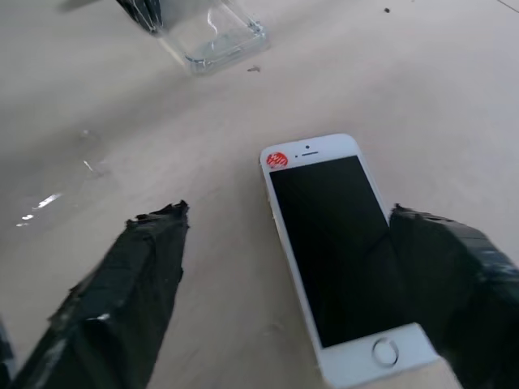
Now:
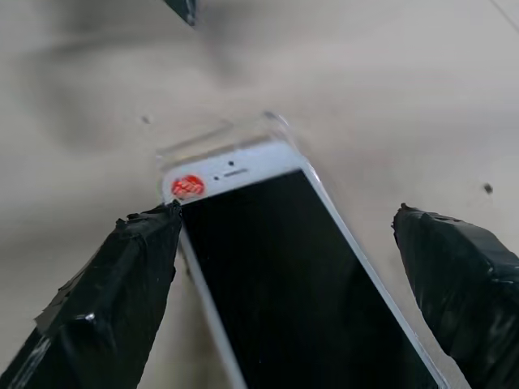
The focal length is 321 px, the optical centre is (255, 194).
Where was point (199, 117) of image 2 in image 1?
[202, 25]
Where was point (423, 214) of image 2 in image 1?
on the gripper
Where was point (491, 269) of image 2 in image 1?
on the gripper
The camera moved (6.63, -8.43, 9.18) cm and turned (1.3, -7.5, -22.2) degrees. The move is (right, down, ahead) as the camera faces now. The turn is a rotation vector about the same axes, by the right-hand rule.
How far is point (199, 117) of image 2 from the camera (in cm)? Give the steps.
In image 1: (202, 25)
Lens distortion: small
With the camera's turn undone = (202, 25) rotated by (-1.3, 7.5, 22.2) degrees = (309, 35)
Parallax in x = 309 - 199 = 110 px
Pixels from centre = 309 - 255 = 54 px
Depth = (focal length * move right - pixels from centre * move ahead) / parallax = (321 * 6.63 - 54 * 9.18) / 110 = (2128.23 - 495.72) / 110 = 1632.51 / 110 = 14.8 cm
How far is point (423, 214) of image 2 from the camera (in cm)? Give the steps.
In image 1: it moves with the camera, so can't triangulate
Depth: about 8.6 cm
